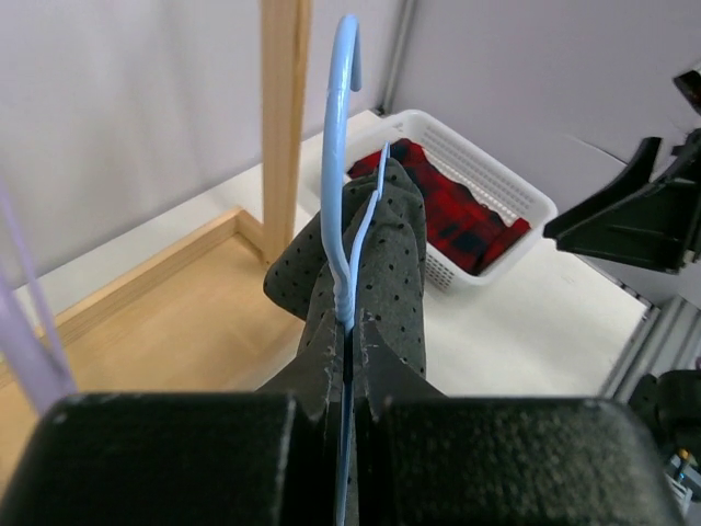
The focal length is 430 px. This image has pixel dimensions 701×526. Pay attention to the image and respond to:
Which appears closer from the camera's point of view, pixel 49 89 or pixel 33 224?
pixel 49 89

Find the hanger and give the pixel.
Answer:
[340,164]

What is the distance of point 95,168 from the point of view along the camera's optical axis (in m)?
0.586

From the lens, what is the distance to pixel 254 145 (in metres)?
0.797

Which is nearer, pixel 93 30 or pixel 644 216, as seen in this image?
pixel 644 216

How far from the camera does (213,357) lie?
0.587 meters

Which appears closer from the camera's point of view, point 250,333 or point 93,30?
point 93,30

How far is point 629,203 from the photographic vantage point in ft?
1.004

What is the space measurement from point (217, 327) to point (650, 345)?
705 mm

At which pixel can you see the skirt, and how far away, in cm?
[389, 274], 29.4 cm

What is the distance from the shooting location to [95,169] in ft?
1.926

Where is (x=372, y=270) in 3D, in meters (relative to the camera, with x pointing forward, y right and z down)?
(0.291, 0.014, 0.005)

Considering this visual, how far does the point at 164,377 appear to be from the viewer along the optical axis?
56.1 cm

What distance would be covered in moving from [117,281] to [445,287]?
1.588 feet

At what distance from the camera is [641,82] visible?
66.0 cm

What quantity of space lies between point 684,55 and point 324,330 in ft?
2.480

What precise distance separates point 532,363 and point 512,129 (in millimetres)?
460

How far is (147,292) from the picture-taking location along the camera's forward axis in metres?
0.623

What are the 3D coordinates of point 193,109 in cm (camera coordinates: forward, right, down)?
(64.2, -23.8, -22.9)
